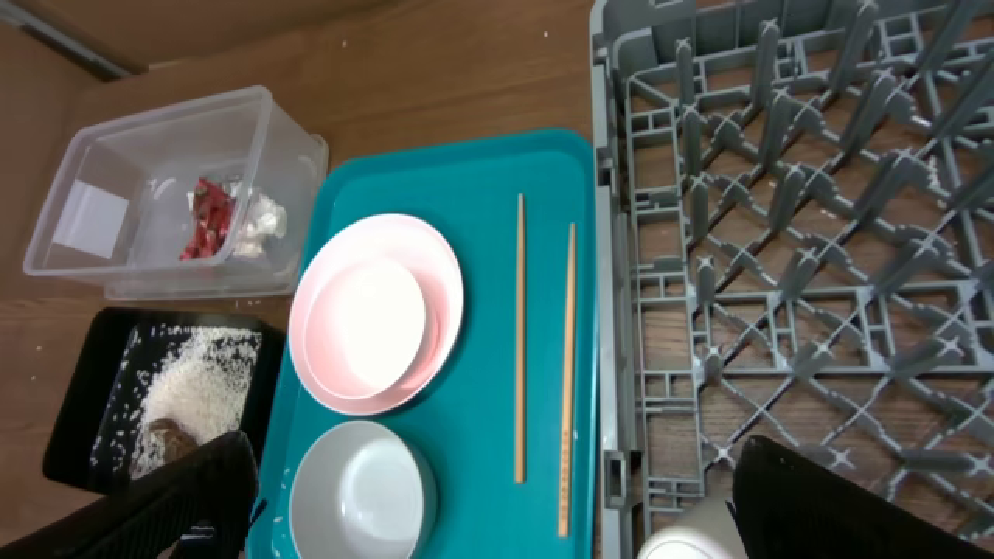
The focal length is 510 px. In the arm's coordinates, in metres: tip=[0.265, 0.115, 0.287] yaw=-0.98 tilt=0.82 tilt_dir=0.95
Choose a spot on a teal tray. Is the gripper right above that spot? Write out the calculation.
Teal tray: at (454, 184)
Going straight down, the gripper lands at: (628, 453)
Error right in the image ~ -0.154 m
Error up in the image ~ 0.246 m
Image right, in the arm's axes = (cos(yaw), sin(yaw)) = (cos(-0.98), sin(-0.98)) = (0.557, -0.830)
Image up, in the arm's axes = (-sin(yaw), cos(yaw)) = (0.830, 0.557)
Move = error right * image right + error up * image up = -0.154 * (0.557, -0.830) + 0.246 * (0.830, 0.557) = (0.118, 0.265) m
New position = tip + move = (0.265, 0.115) + (0.118, 0.265) = (0.383, 0.380) m
Distance to move = sqrt(0.118**2 + 0.265**2) = 0.290 m
Lined up (within 0.02 m)? 0.290 >= 0.02, so no
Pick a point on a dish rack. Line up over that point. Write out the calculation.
Dish rack: at (747, 309)
Going straight down, the gripper lands at: (628, 453)
Error right in the image ~ 0.081 m
Error up in the image ~ 0.095 m
Image right, in the arm's axes = (cos(yaw), sin(yaw)) = (cos(-0.98), sin(-0.98)) = (0.557, -0.830)
Image up, in the arm's axes = (-sin(yaw), cos(yaw)) = (0.830, 0.557)
Move = error right * image right + error up * image up = 0.081 * (0.557, -0.830) + 0.095 * (0.830, 0.557) = (0.124, -0.014) m
New position = tip + move = (0.265, 0.115) + (0.124, -0.014) = (0.389, 0.101) m
Distance to move = sqrt(0.124**2 + (-0.014)**2) = 0.125 m
Lined up before moving (within 0.02 m)? 0.125 >= 0.02, so no
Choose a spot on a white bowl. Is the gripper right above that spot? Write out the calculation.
White bowl: at (364, 502)
Going straight down, the gripper lands at: (628, 453)
Error right in the image ~ -0.228 m
Error up in the image ~ -0.041 m
Image right, in the arm's axes = (cos(yaw), sin(yaw)) = (cos(-0.98), sin(-0.98)) = (0.557, -0.830)
Image up, in the arm's axes = (-sin(yaw), cos(yaw)) = (0.830, 0.557)
Move = error right * image right + error up * image up = -0.228 * (0.557, -0.830) + (-0.041) * (0.830, 0.557) = (-0.161, 0.166) m
New position = tip + move = (0.265, 0.115) + (-0.161, 0.166) = (0.104, 0.281) m
Distance to move = sqrt((-0.161)**2 + 0.166**2) = 0.231 m
Lined up (within 0.02 m)? 0.231 >= 0.02, so no
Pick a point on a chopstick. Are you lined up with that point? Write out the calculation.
Chopstick: at (570, 261)
Going straight down, the gripper lands at: (628, 453)
Error right in the image ~ -0.044 m
Error up in the image ~ 0.149 m
Image right, in the arm's axes = (cos(yaw), sin(yaw)) = (cos(-0.98), sin(-0.98)) = (0.557, -0.830)
Image up, in the arm's axes = (-sin(yaw), cos(yaw)) = (0.830, 0.557)
Move = error right * image right + error up * image up = -0.044 * (0.557, -0.830) + 0.149 * (0.830, 0.557) = (0.099, 0.120) m
New position = tip + move = (0.265, 0.115) + (0.099, 0.120) = (0.364, 0.235) m
Distance to move = sqrt(0.099**2 + 0.120**2) = 0.156 m
Lined up (within 0.02 m)? 0.156 >= 0.02, so no
